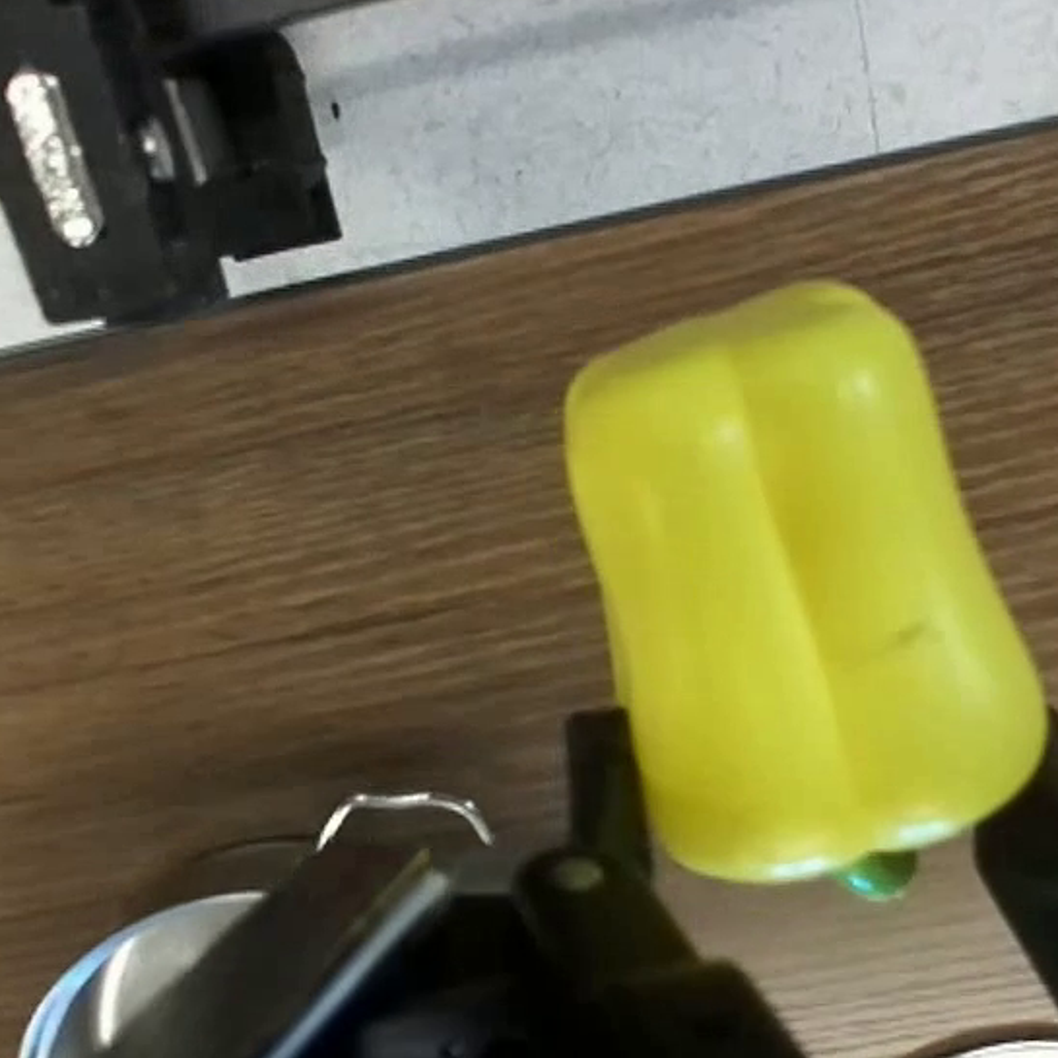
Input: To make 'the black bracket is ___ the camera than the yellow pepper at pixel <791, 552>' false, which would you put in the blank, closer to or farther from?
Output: closer to
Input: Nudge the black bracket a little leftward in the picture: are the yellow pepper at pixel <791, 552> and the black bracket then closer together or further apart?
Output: further apart
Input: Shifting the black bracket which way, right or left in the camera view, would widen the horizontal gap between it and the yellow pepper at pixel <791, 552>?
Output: left
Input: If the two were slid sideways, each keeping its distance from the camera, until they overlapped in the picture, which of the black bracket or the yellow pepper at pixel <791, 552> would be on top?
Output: the yellow pepper
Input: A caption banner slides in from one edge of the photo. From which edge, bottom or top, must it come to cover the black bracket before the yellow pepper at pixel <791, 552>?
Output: top
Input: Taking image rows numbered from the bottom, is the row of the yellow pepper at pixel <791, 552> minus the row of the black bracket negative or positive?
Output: negative
